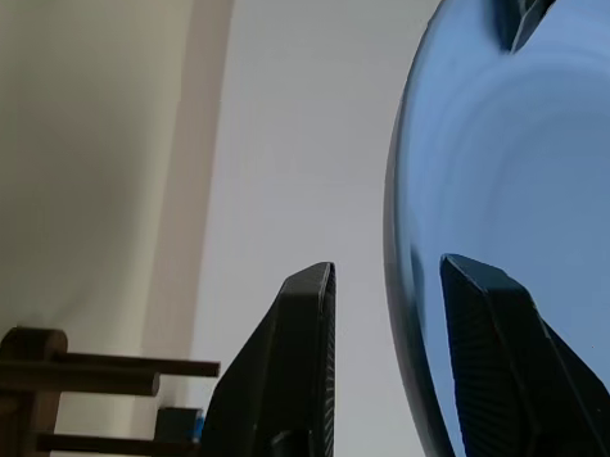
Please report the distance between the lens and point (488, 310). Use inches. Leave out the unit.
2.8
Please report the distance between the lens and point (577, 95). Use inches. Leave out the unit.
5.9
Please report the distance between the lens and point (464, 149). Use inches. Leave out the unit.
4.9
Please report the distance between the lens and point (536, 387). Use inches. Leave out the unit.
2.4
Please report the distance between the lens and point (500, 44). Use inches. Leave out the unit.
5.3
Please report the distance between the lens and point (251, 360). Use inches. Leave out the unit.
2.7
